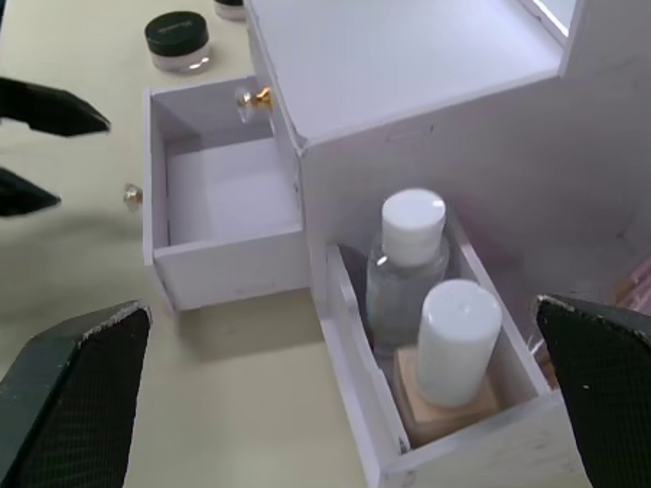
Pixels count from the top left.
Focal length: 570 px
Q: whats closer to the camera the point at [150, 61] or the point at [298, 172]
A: The point at [298, 172]
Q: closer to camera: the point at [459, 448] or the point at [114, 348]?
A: The point at [114, 348]
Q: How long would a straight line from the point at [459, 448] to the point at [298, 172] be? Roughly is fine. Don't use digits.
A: One hundred thirty-three millimetres
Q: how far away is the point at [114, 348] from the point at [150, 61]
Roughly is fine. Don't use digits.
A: Four hundred seventy-seven millimetres
